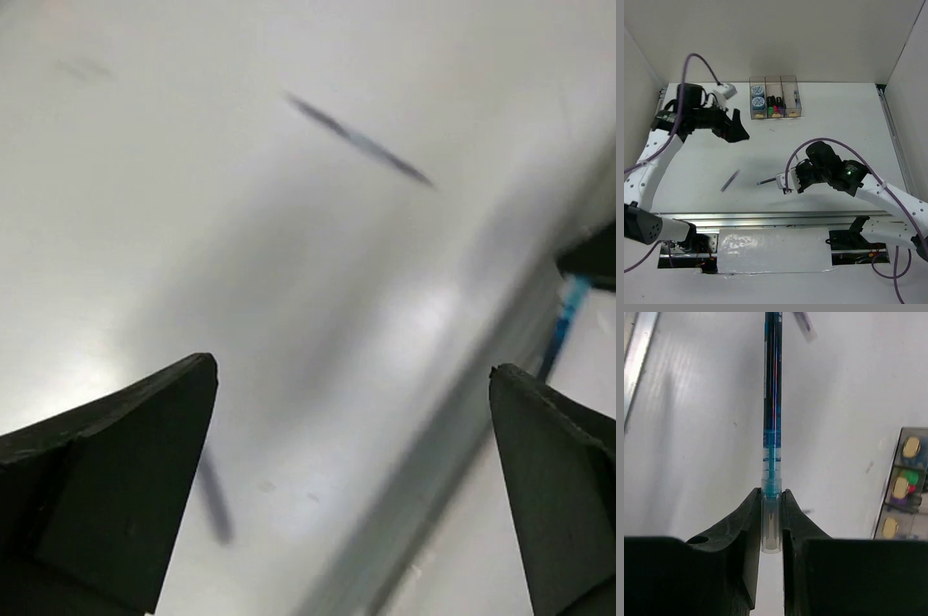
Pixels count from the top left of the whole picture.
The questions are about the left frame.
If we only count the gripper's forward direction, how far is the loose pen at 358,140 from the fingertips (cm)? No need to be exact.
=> Approximately 32 centimeters.
